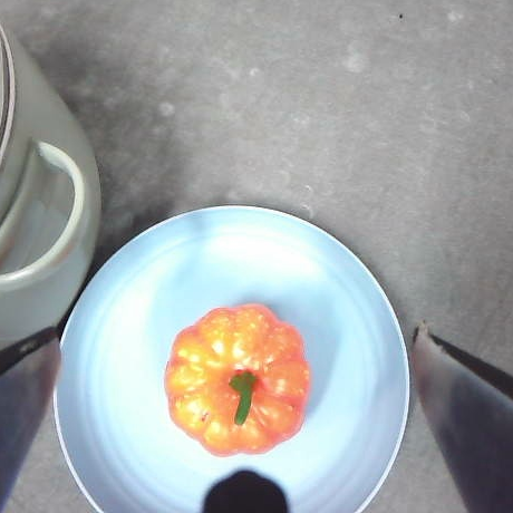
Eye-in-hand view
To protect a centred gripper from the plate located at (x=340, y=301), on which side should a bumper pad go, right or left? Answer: right
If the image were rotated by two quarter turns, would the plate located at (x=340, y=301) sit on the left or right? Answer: left
